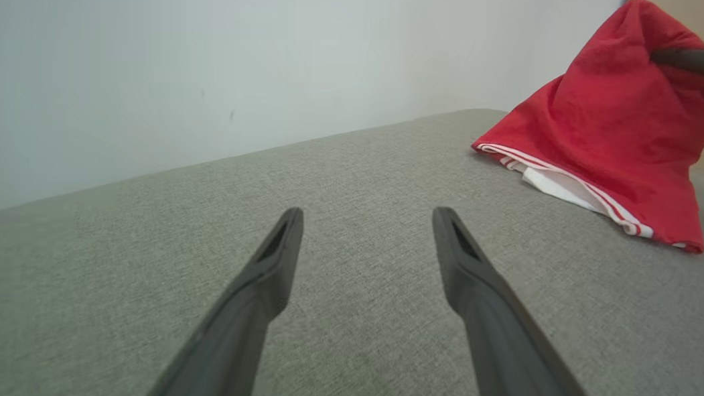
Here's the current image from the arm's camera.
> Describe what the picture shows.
Two dark gripper fingers point over a plain grey surface, with a red cloth item with white-striped trim partly lifted at the right and a pale wall behind.
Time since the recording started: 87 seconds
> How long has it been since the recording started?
It has been 87 seconds since the recording started.
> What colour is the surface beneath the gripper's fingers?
The surface is grey.
> How far does the camera sit from the garment at (x=611, y=121)? (Unit: mm)
approx. 297 millimetres
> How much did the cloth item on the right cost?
I can't tell its price from the photo.
